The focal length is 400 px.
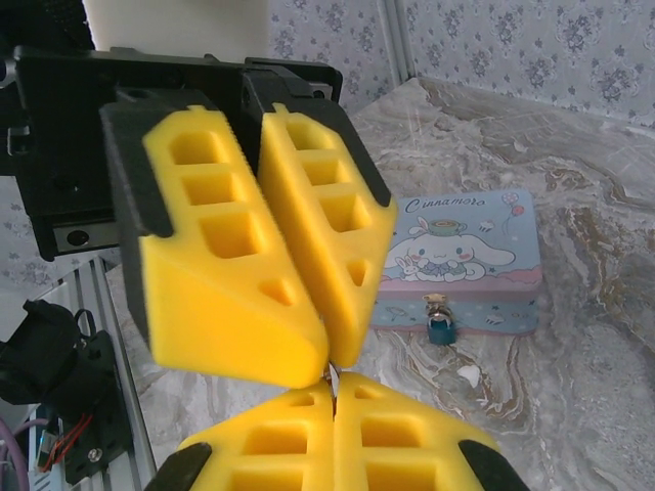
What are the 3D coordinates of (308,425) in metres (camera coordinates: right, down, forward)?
(-0.004, 0.032, 0.070)

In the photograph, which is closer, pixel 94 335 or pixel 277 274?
pixel 277 274

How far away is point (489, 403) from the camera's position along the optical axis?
33.9 cm

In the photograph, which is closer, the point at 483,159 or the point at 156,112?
the point at 156,112

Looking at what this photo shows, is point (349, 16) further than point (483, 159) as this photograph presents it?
Yes

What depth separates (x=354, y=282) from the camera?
0.084 m

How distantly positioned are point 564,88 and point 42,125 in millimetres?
647

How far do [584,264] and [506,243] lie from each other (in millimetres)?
110

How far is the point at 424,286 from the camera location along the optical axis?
0.355m

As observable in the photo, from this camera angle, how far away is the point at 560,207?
458mm

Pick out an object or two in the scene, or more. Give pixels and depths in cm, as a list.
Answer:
- brass clasp [435,302]: 36.2 cm
- Cinnamoroll tin box [461,256]: 36.3 cm

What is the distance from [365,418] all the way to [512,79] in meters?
0.697

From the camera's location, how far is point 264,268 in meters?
0.076

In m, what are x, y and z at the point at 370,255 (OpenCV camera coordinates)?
(0.009, 0.002, 0.088)

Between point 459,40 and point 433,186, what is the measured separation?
31.2 centimetres

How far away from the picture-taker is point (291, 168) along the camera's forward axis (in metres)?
0.097

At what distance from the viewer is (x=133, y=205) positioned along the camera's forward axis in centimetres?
7.4

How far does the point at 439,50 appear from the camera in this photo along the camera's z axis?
734mm
